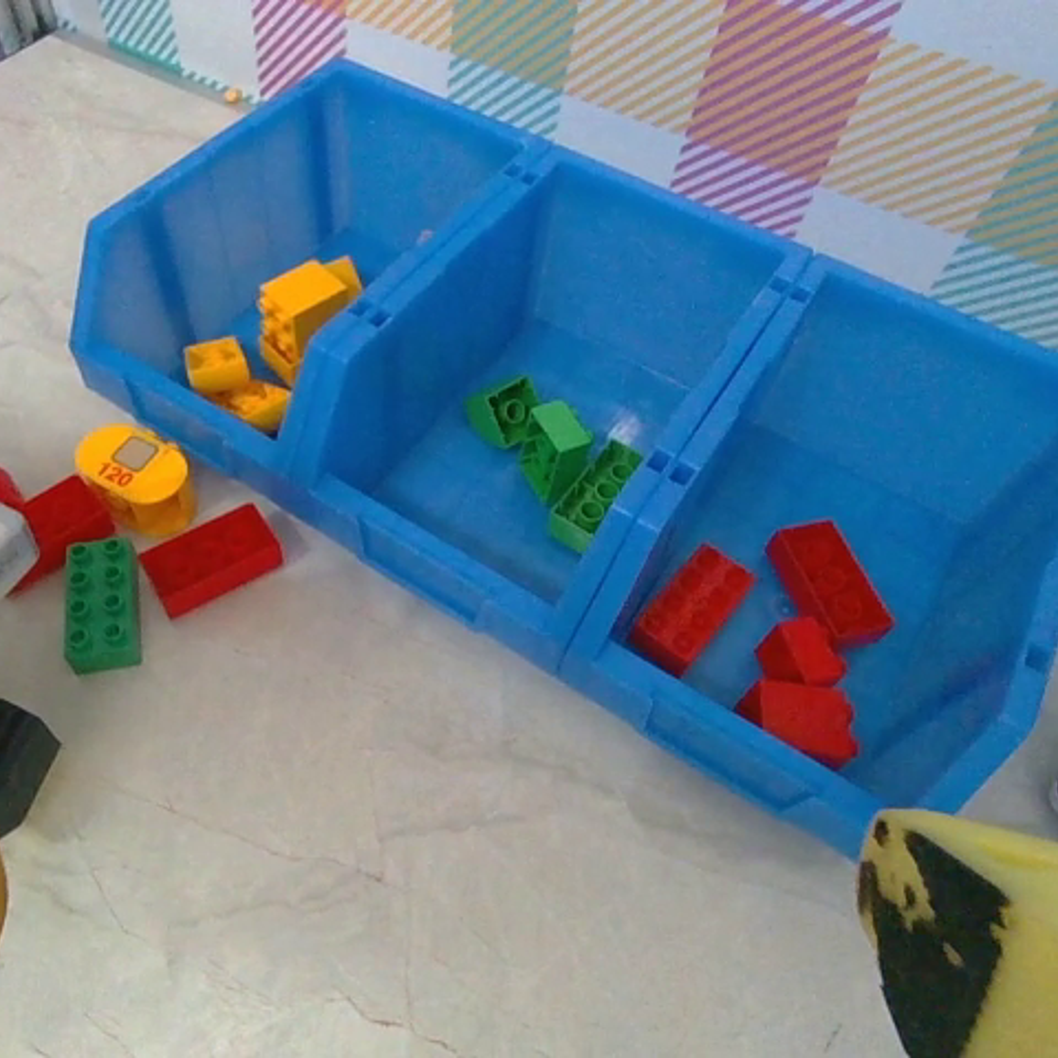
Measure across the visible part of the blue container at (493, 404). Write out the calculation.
Actual size ≈ 45.7 cm
Opposite edges: (89, 230), (1054, 647)
Size in the image = √((1054 - 89)² + (647 - 230)²) = 1051 px
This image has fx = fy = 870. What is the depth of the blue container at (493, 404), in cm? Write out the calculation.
Depth = focal length × actual size / size in the image = 870 × 45.7 / 1051 = 37.8 cm
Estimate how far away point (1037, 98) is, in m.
0.439
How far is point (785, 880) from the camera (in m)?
0.371
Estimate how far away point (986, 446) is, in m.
0.435
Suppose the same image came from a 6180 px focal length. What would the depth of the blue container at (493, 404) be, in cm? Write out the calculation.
Depth = focal length × actual size / size in the image = 6180 × 45.7 / 1051 = 268.7 cm
